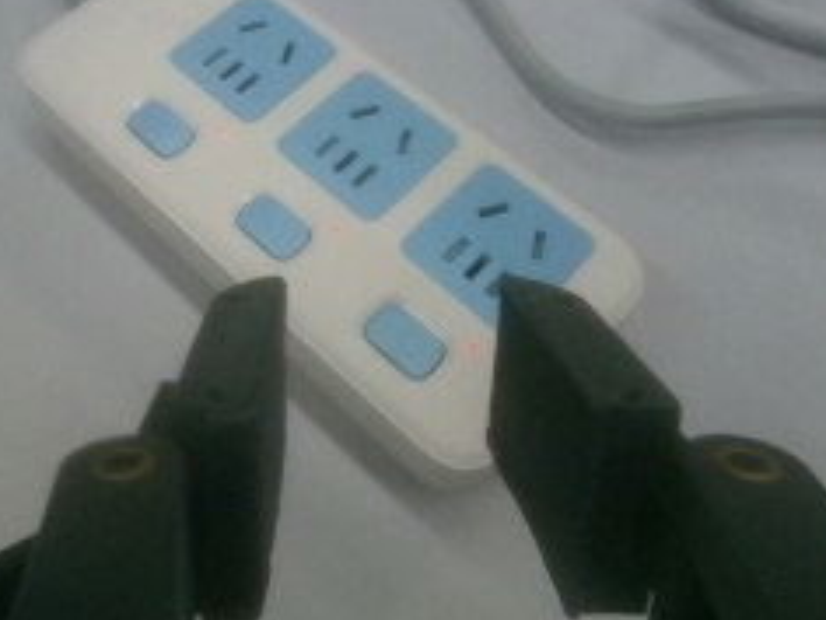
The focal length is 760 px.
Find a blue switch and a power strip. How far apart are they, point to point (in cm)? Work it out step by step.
Blue switch: pixel (400, 334), depth: about 17.1 cm
Power strip: pixel (306, 176), depth: about 18.8 cm
Gap in the image plane: about 4.4 cm
Depth gap = 18.8 - 17.1 = 1.7 cm
Distance = sqrt(gap in the image plane^2 + depth gap^2) = sqrt(4.4^2 + 1.7^2) = 4.7 cm
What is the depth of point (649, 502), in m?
0.075
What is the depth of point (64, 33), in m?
0.208
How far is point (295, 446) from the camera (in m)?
0.190
